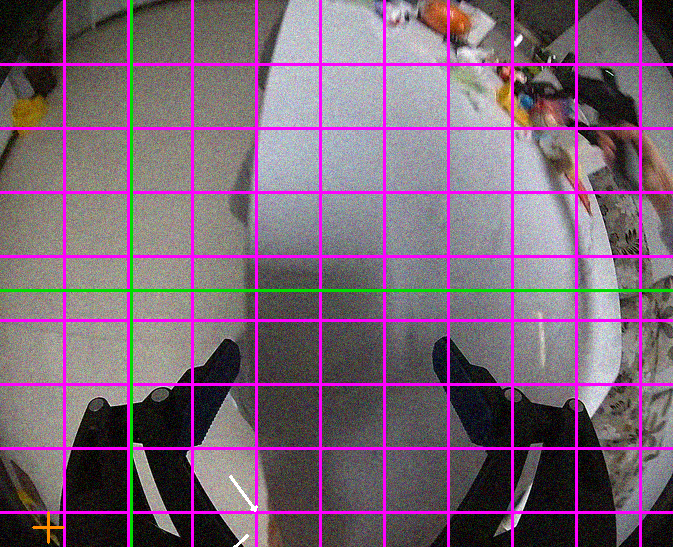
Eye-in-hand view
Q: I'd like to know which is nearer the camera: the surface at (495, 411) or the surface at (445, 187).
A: the surface at (495, 411)
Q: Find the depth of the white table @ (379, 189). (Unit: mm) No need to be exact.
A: 170 mm
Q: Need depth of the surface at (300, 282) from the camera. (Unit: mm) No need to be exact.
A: 140 mm
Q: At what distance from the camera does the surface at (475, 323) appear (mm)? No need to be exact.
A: 171 mm
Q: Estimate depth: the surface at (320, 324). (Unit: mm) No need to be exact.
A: 138 mm
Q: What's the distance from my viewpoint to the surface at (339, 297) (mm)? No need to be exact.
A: 145 mm
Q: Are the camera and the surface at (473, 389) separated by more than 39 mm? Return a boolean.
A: true
